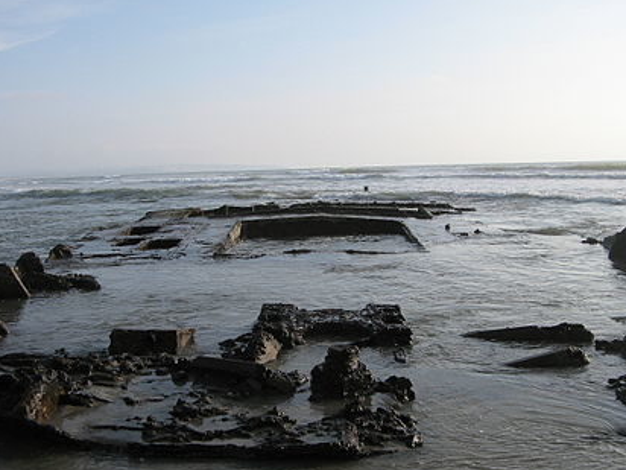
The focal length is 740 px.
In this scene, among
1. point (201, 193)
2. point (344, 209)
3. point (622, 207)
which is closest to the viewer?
point (344, 209)

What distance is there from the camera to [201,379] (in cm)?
513

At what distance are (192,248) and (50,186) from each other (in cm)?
5225

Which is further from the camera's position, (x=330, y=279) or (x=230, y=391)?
(x=330, y=279)

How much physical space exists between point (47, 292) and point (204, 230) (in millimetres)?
8039

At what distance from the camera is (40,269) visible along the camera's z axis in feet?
31.7

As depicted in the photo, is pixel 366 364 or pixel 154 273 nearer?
pixel 366 364

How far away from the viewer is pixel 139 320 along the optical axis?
7545 mm

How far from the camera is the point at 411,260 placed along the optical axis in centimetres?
1164

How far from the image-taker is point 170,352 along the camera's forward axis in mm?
5944

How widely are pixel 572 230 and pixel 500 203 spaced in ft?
36.7

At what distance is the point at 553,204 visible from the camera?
27146 millimetres

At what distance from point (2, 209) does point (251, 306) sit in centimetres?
2692

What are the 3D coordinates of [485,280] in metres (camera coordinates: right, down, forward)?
(2.22, 0.59, 9.60)

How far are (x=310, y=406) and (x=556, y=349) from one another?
7.32 ft

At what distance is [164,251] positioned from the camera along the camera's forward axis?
13398 mm

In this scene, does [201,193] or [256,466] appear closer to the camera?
[256,466]

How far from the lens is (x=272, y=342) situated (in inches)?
235

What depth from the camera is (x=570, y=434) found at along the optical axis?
4.24 metres

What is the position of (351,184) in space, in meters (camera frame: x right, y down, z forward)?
(2.56, -3.31, 49.37)

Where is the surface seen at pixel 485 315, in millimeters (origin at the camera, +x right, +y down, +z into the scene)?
(1717, 806, 7413)

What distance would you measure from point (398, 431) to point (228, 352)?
2224 millimetres

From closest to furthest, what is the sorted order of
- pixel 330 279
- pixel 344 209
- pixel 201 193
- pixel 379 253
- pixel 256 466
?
1. pixel 256 466
2. pixel 330 279
3. pixel 379 253
4. pixel 344 209
5. pixel 201 193
